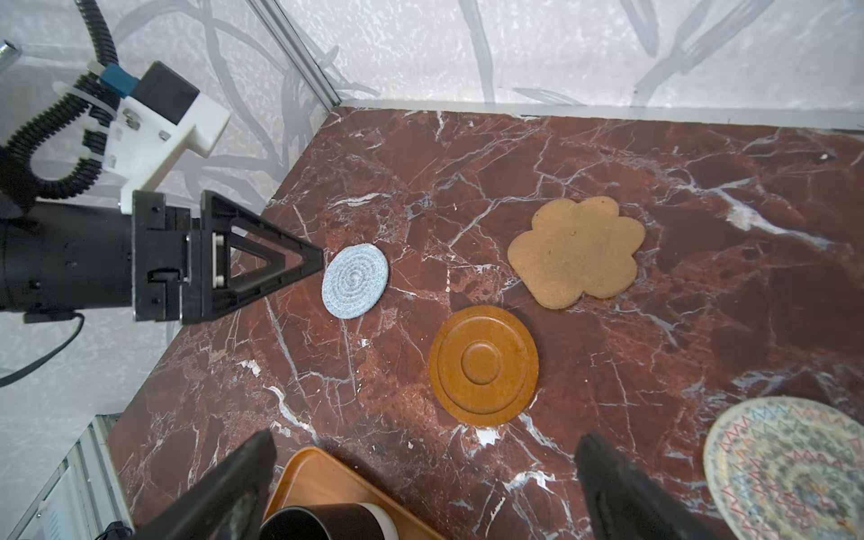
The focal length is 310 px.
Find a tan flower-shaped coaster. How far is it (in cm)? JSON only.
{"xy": [571, 257], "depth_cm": 31.2}
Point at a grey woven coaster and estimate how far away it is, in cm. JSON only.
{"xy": [355, 274], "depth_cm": 42.2}
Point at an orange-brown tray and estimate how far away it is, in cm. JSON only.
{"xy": [316, 480], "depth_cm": 32.7}
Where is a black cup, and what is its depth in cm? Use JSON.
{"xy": [328, 522], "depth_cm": 21.4}
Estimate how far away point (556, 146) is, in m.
0.38
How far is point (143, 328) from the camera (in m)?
0.56
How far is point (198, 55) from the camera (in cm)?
51.4
